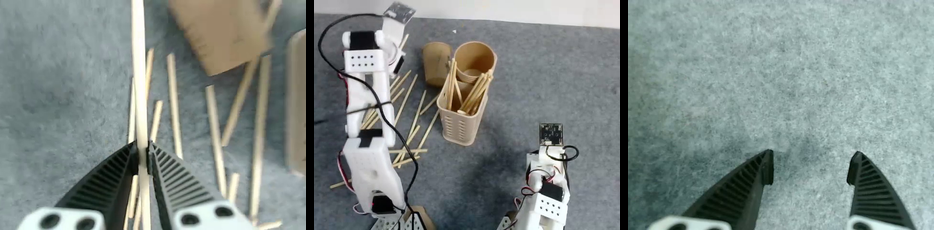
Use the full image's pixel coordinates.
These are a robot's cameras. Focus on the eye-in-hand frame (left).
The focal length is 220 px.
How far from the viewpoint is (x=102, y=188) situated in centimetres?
9.3

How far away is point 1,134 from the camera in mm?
279

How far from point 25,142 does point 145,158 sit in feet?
0.70

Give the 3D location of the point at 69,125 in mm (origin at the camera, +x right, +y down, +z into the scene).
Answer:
(-99, 13, 258)

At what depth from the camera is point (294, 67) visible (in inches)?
8.00

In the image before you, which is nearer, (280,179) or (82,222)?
(82,222)

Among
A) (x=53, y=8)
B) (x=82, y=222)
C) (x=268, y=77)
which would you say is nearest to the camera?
(x=82, y=222)

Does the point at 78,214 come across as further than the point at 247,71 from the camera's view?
No

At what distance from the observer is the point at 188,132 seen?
0.23 metres

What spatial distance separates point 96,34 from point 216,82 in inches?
5.44

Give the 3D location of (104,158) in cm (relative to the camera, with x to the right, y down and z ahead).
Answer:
(-5.8, 5.1, 25.5)

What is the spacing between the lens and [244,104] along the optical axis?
0.710 feet

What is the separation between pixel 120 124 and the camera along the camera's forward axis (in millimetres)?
245

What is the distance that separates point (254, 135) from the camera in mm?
219

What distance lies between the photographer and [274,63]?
20.6 cm

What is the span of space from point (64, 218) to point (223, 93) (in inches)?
7.34

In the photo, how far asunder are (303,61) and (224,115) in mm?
85

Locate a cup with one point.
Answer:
(222, 33)
